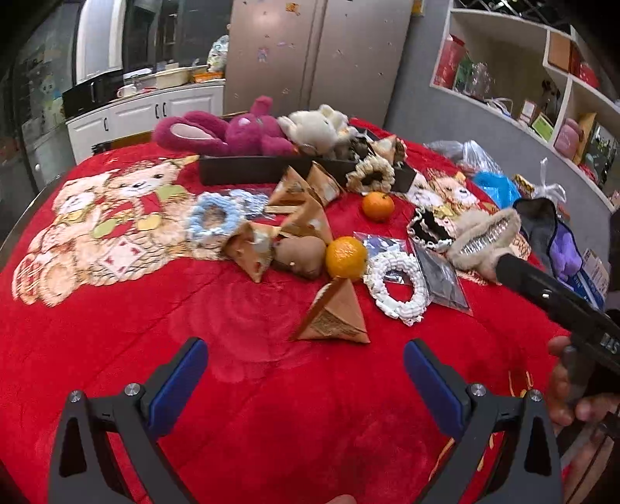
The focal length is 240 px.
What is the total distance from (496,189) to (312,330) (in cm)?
52.6

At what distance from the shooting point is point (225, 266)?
0.201 metres

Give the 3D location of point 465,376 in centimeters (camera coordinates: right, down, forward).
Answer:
(13.6, 9.2, 15.2)

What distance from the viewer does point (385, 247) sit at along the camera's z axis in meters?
0.239

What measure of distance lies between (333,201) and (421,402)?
0.796ft

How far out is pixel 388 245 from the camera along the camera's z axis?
241mm

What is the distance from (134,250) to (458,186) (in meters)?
0.541

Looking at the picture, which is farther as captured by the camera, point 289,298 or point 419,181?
point 419,181

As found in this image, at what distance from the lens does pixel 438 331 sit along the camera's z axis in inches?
7.13

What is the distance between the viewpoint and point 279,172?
288 millimetres

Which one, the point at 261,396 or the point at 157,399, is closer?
the point at 157,399

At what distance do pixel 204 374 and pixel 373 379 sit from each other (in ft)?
0.381

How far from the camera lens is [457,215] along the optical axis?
0.329 m

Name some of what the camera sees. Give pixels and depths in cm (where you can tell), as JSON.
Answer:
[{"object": "black tray", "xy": [248, 170], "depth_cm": 27.8}, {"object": "red teddy-bear blanket", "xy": [116, 333], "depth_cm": 13.9}, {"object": "dark pouch", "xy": [543, 229]}, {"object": "purple plush", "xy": [232, 133], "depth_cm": 27.8}, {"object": "cream plush", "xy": [314, 126], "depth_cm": 25.3}, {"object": "white scrunchie", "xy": [395, 285], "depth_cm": 21.1}]

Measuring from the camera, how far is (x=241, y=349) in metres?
0.153

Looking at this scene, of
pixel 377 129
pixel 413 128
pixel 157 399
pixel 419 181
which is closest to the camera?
pixel 157 399

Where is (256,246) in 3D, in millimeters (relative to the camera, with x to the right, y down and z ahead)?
(-38, -16, 184)

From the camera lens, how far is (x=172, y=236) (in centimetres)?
21.4
